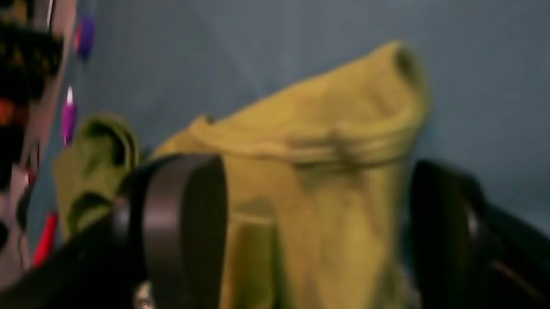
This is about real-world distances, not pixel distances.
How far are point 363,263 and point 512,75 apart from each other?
6.5 centimetres

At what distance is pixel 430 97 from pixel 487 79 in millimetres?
17

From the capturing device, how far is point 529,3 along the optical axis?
124 mm

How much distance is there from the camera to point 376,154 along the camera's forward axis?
13.0 centimetres

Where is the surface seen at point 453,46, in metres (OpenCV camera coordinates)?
(0.054, -0.032, 0.141)

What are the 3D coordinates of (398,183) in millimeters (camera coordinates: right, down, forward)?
(34, 8, 128)

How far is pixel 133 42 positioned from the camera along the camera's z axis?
0.435 meters

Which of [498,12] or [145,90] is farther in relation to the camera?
[145,90]

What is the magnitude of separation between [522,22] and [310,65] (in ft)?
0.306

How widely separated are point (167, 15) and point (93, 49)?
0.235 m

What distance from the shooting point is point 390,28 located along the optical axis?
0.165 metres

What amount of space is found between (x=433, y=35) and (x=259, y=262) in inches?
3.86

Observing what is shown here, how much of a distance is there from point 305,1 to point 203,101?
3.83 inches

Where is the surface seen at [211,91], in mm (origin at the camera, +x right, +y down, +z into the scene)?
(-36, -35, 280)

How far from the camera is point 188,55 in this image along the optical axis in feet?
1.046

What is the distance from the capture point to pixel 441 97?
140 millimetres

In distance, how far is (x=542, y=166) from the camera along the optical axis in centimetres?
11.2

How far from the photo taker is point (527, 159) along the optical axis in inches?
4.56

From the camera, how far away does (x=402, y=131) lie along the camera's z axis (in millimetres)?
131
